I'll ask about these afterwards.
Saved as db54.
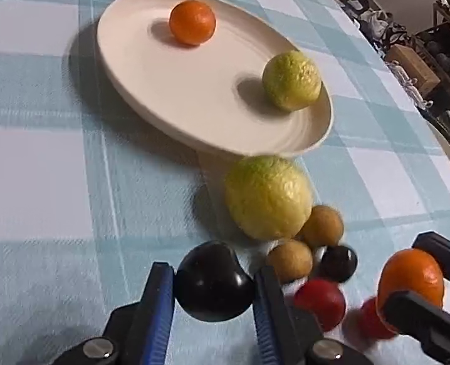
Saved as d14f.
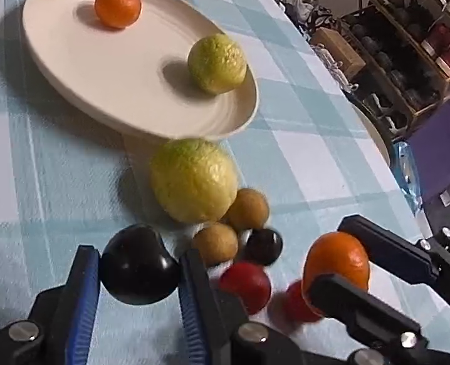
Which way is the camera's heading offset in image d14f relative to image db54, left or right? right
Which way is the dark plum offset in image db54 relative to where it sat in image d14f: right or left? right
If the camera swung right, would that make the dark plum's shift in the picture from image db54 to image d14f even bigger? yes
